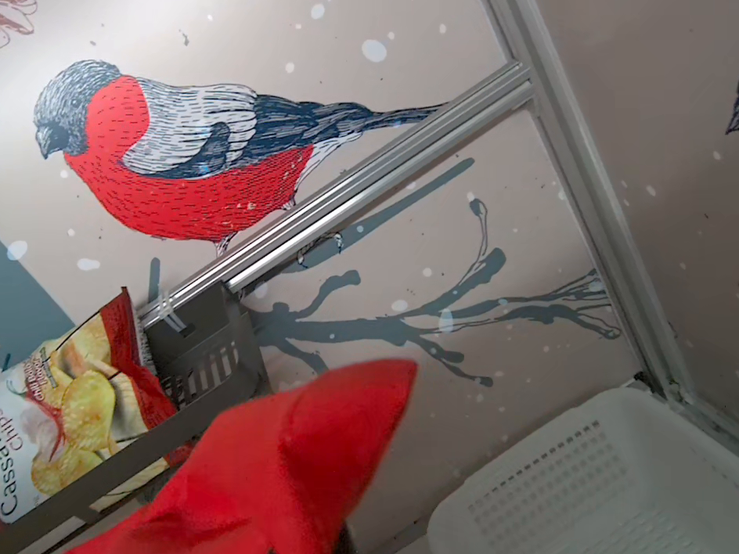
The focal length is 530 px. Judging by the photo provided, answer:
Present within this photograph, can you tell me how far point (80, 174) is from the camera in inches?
21.09

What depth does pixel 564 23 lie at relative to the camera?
19.98 inches

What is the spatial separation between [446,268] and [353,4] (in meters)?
0.308

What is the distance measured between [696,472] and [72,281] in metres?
0.656

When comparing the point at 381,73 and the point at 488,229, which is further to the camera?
the point at 488,229

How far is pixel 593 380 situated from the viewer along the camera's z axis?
0.760m

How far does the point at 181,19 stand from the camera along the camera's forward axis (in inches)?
19.95

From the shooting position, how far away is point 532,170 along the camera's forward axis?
0.639 meters

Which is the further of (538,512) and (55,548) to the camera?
(538,512)

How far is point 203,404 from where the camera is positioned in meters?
0.459

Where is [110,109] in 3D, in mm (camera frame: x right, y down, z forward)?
(-277, -167, 521)

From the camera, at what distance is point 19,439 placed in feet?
1.608

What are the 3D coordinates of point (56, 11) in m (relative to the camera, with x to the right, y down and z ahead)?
(-0.317, -0.252, 0.480)

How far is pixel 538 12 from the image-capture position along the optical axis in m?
0.532

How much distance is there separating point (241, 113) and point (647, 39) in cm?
37.6

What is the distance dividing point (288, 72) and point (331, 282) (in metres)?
0.234

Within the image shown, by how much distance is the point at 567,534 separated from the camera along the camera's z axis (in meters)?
0.615

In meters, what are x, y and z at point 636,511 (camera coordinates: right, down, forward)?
(0.272, 0.224, 0.608)

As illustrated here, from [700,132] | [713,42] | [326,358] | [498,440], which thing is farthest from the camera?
[498,440]

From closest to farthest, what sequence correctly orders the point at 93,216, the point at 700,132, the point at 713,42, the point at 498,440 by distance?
the point at 713,42 < the point at 700,132 < the point at 93,216 < the point at 498,440

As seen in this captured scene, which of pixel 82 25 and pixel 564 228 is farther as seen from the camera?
pixel 564 228

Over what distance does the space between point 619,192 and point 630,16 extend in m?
0.223

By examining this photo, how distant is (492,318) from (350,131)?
0.957 ft
